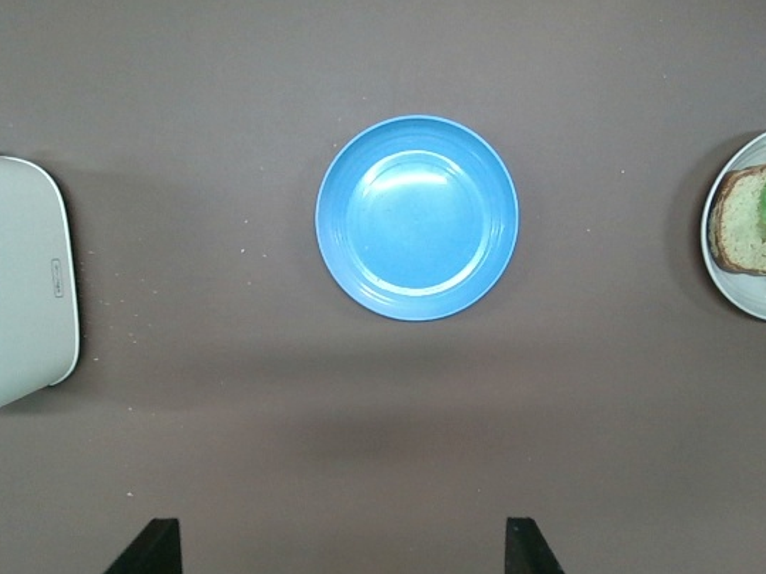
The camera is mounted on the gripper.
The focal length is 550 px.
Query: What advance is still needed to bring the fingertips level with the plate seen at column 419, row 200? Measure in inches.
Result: Approx. 15.9 inches
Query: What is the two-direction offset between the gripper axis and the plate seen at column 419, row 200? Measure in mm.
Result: Right by 48 millimeters, up by 148 millimeters
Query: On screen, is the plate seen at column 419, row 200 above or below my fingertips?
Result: Above
